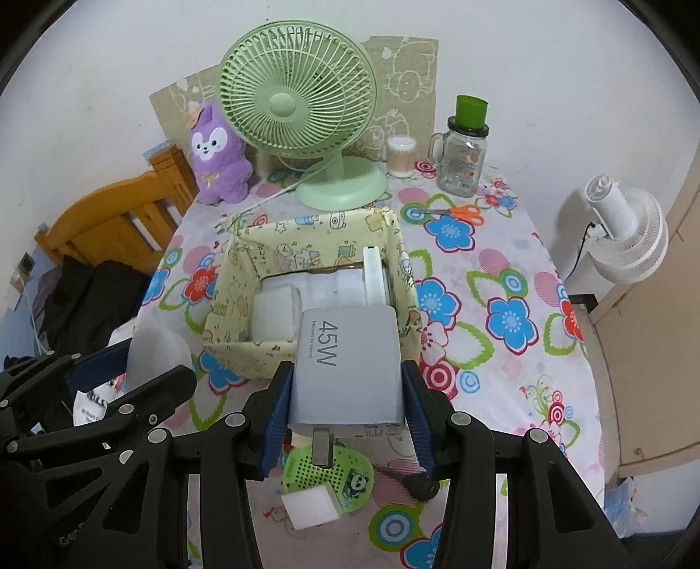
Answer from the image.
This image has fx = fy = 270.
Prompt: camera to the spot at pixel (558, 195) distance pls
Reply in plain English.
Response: The camera sees the spot at pixel (558, 195) at a depth of 54.6cm.

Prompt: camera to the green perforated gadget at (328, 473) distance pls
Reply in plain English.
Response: The camera sees the green perforated gadget at (328, 473) at a depth of 22.7cm.

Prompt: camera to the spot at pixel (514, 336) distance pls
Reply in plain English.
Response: The camera sees the spot at pixel (514, 336) at a depth of 29.2cm.

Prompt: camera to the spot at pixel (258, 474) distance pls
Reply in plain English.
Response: The camera sees the spot at pixel (258, 474) at a depth of 6.2cm.

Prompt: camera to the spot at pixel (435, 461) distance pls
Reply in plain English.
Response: The camera sees the spot at pixel (435, 461) at a depth of 6.3cm.

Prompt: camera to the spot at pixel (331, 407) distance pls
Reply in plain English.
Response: The camera sees the spot at pixel (331, 407) at a depth of 9.5cm.

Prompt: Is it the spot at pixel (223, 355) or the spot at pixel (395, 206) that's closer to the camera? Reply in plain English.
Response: In the depth comparison of the spot at pixel (223, 355) and the spot at pixel (395, 206), the closer one is the spot at pixel (223, 355).

